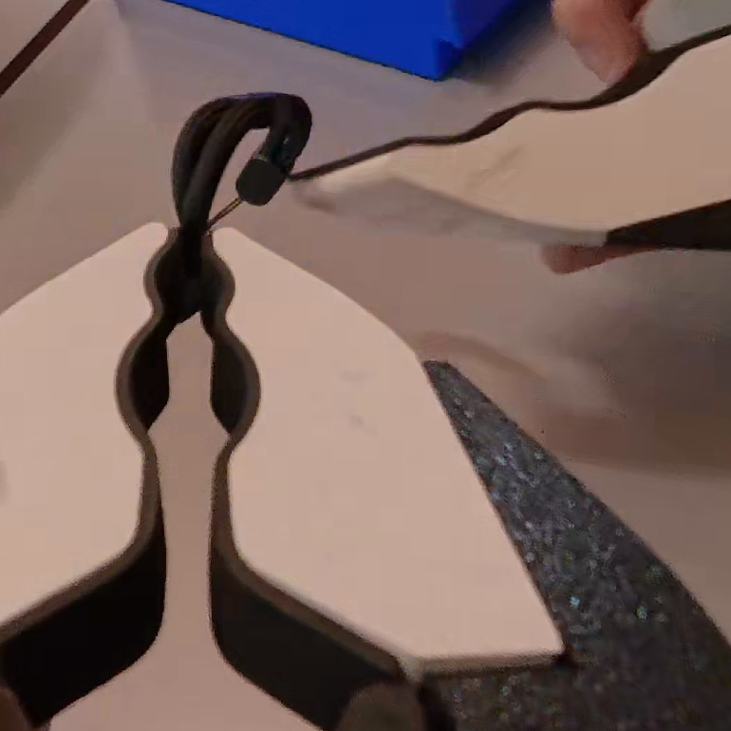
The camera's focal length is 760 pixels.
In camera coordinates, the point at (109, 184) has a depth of 0.347 m.
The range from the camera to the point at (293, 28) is 0.367 m.
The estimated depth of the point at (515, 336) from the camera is 0.264 m.
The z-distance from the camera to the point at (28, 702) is 0.066 m.
